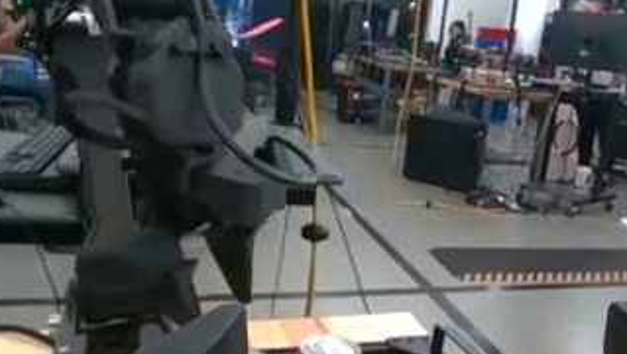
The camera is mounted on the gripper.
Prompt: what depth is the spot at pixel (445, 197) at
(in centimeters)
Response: 452.3

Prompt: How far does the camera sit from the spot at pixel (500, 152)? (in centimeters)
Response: 518.1

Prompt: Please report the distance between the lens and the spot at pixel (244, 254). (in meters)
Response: 0.551

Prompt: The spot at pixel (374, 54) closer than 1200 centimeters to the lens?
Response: Yes

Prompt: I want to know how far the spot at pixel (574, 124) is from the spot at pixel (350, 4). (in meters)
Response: 2.153

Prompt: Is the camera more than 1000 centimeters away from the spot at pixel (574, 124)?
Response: No

